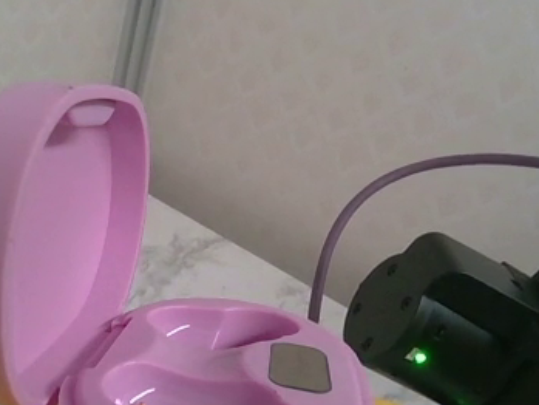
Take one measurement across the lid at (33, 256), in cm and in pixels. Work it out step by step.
Physical size: about 3.9 cm
Edges: (3, 404), (69, 86)
Apparent size = sqrt((69 - 3)^2 + (404 - 86)^2) = 325 px
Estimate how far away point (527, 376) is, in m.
0.282
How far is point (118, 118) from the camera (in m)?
0.098
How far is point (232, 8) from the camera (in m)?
0.785
